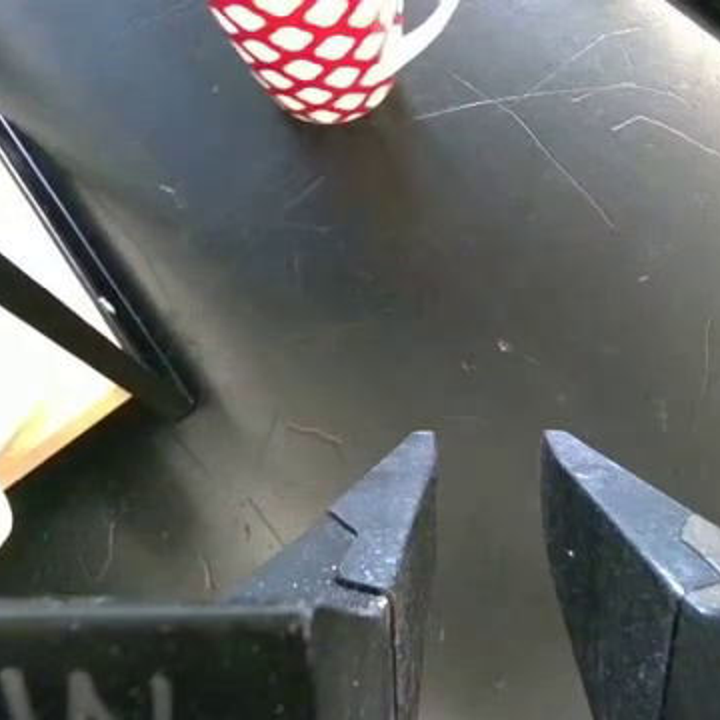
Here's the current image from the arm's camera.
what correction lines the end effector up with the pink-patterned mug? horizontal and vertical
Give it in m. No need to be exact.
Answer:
0.05 left, 0.08 up
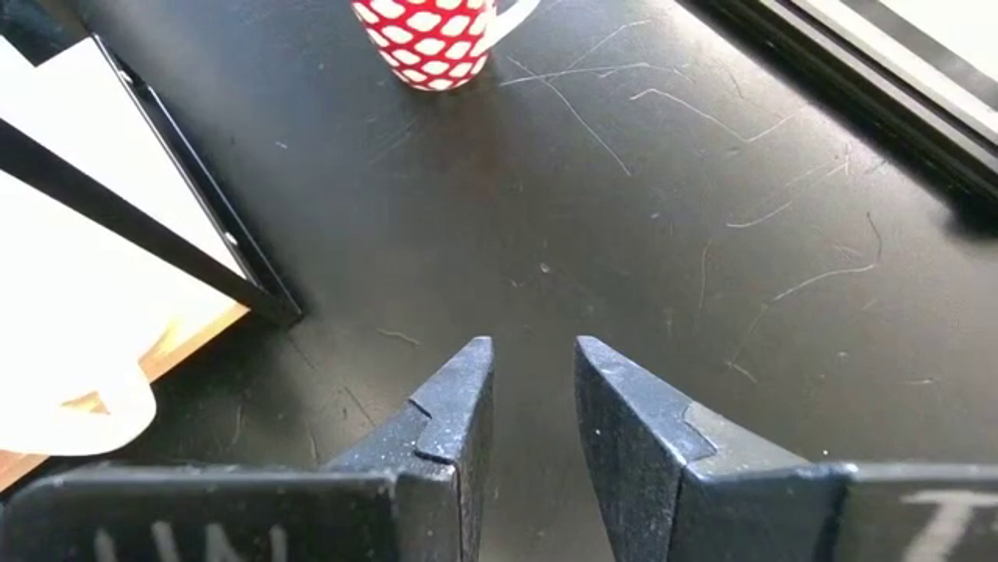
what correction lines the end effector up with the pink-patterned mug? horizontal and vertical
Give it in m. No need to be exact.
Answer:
0.04 left, 0.08 up
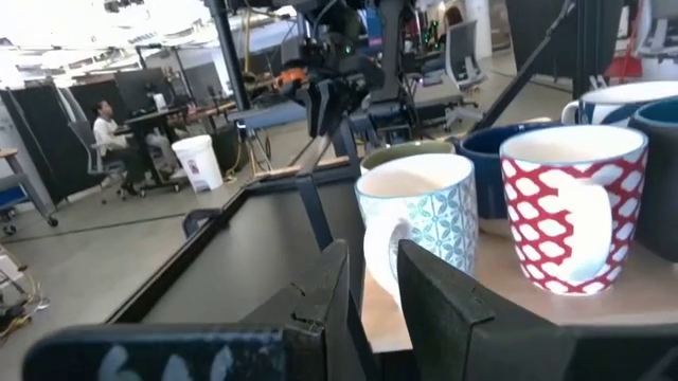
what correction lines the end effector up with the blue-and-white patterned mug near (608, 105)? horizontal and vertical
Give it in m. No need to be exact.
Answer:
0.22 right, 0.03 up
